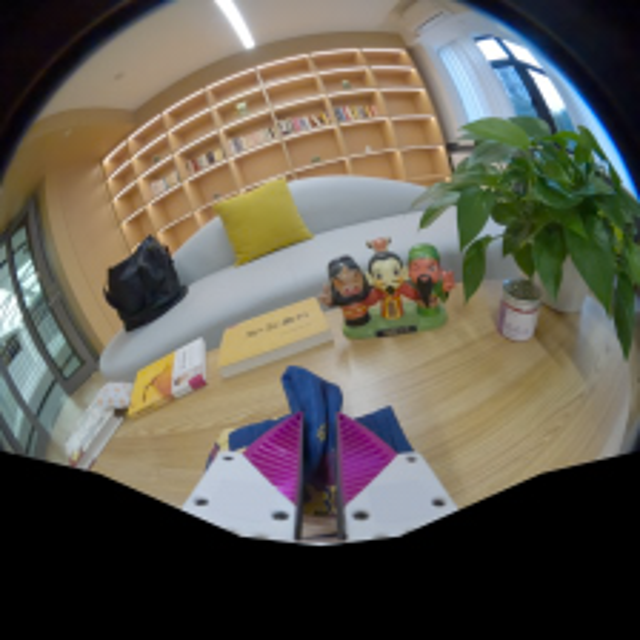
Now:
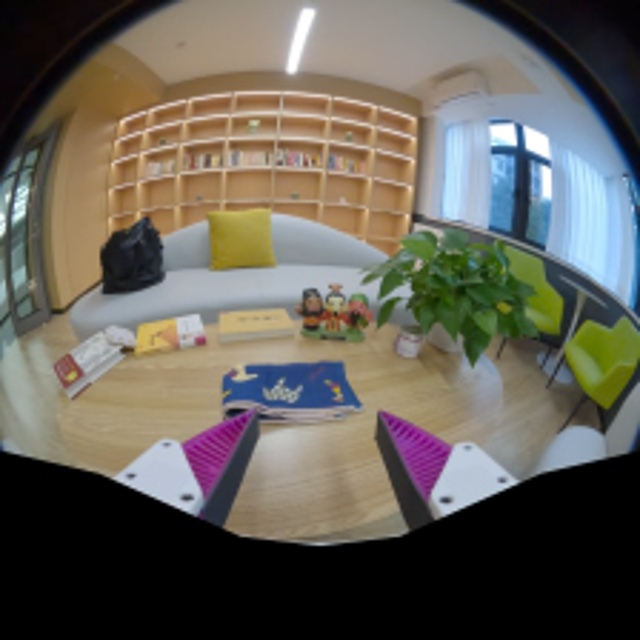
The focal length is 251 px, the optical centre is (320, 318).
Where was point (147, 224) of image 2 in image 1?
[149, 244]
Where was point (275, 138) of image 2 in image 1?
[270, 111]
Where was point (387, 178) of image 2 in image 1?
[404, 114]
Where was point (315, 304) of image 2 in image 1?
[352, 281]
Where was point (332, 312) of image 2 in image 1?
[385, 288]
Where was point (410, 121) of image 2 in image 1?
[399, 54]
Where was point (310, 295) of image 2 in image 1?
[339, 270]
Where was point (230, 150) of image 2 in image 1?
[228, 139]
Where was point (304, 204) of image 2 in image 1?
[328, 165]
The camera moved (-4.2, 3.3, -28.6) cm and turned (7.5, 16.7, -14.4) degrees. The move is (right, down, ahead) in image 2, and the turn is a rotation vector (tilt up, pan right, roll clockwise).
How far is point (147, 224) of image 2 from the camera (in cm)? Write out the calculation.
In image 1: (149, 244)
Lens distortion: too large to triangulate
Estimated depth ~ 102.4 cm
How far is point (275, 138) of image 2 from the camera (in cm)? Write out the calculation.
In image 1: (270, 111)
Lens distortion: too large to triangulate
Estimated depth ~ 218.6 cm
